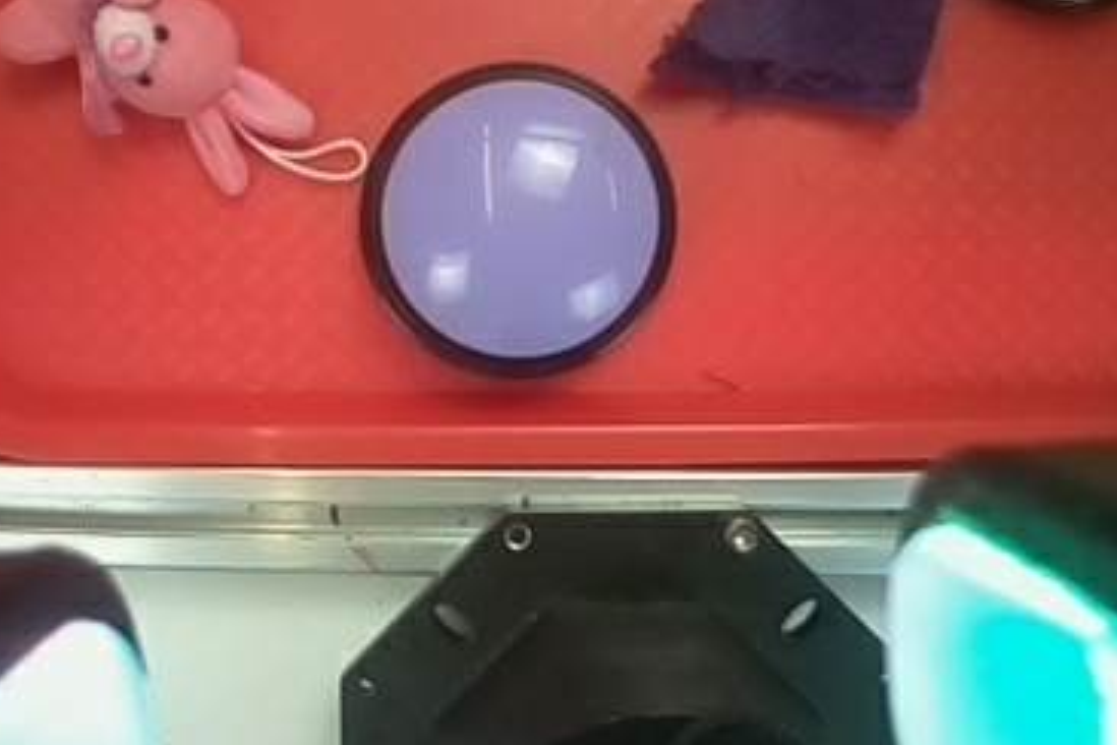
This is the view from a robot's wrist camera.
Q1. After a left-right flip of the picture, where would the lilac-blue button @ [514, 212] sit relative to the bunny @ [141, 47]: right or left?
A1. Left

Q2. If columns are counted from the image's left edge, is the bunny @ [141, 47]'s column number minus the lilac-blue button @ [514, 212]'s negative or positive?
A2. Negative

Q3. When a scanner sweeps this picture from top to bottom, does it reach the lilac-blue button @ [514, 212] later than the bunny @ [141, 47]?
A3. Yes

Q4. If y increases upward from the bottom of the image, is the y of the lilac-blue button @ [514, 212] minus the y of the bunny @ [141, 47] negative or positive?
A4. Negative

